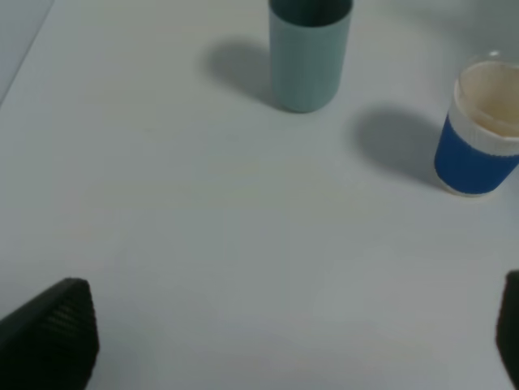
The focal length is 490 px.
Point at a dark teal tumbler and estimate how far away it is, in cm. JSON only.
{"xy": [310, 53], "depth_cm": 38.0}
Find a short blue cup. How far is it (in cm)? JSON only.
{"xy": [478, 142], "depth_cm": 33.6}
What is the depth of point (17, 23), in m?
0.480
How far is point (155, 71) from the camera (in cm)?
47.8
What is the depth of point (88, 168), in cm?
41.9
